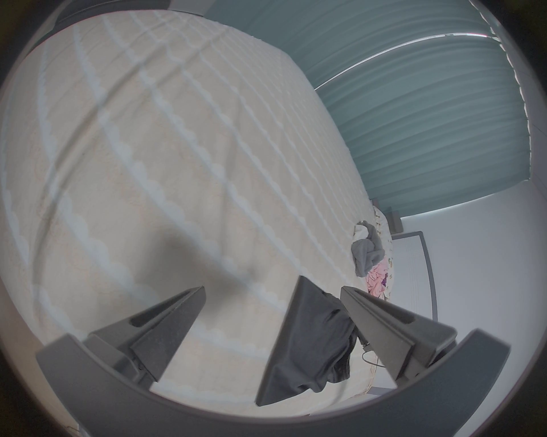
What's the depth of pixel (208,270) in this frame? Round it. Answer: 15 cm.
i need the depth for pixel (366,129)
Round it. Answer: 109 cm.
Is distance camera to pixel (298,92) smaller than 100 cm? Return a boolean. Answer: True
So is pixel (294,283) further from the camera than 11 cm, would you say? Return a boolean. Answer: True
